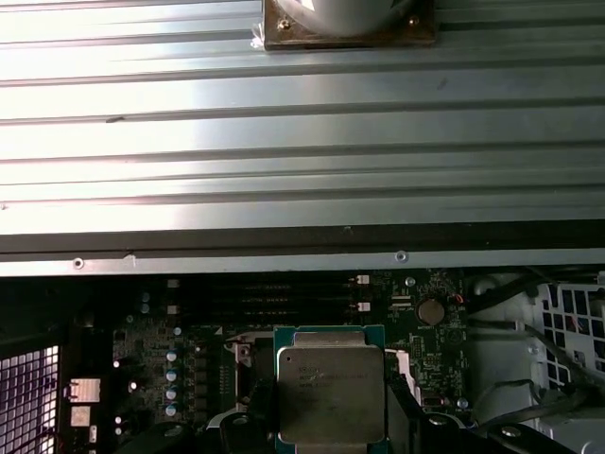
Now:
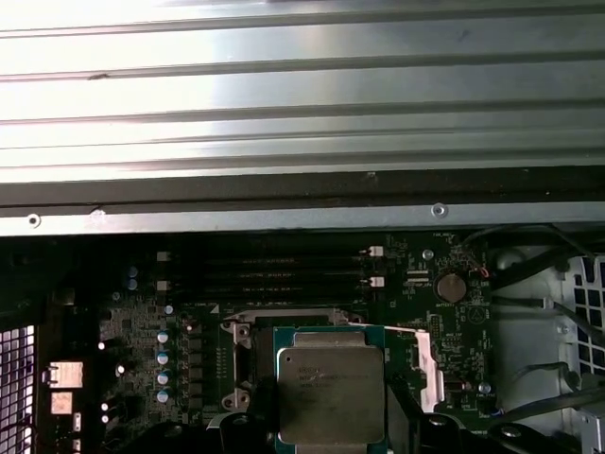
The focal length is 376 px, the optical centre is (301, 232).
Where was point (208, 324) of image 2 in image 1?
[212, 345]
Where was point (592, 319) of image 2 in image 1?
[557, 340]
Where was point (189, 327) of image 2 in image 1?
[197, 348]
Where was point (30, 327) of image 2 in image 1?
[54, 348]
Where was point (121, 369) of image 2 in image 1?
[133, 385]
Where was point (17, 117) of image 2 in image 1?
[42, 156]
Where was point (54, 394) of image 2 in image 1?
[74, 408]
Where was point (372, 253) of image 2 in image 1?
[360, 281]
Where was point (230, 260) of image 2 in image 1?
[232, 286]
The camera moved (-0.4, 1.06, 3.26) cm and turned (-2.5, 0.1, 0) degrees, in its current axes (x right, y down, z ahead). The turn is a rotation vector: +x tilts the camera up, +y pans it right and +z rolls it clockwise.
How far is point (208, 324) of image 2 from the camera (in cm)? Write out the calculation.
Match in image 1: (212, 345)
Lens distortion: small
With the camera's turn undone = (212, 345) rotated by (2.5, -0.1, 0) degrees = (212, 327)
Parallax in x = 212 - 208 = 4 px, too small to triangulate
Depth by eye ~ 27.1 cm
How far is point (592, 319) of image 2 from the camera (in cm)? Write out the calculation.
Match in image 1: (557, 340)
Lens distortion: small
With the camera's turn undone = (557, 340) rotated by (2.5, -0.1, 0) degrees = (553, 322)
Parallax in x = 553 - 592 = -39 px
Pixels from centre = 553 - 301 = 252 px
Depth = (focal length * move right - pixels from centre * move ahead) / parallax = (376 * (-0.4) - 252 * 3.26) / (-39) = (-150.4 - 821.52) / (-39) = -971.92 / (-39) = 24.9 cm
